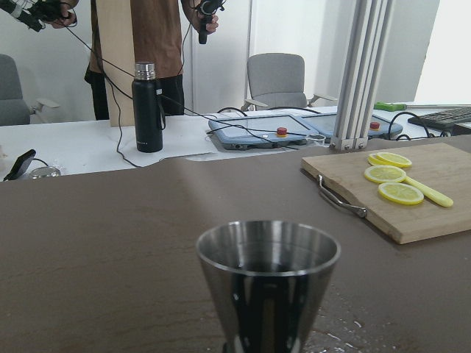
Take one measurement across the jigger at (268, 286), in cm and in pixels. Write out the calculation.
Real size ≈ 5.5 cm
Endpoints: (209, 286), (325, 286)
Size in pixels = 325 - 209 = 116 px
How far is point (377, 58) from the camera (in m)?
0.600
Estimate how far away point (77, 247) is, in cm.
37.9
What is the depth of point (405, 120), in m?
1.305
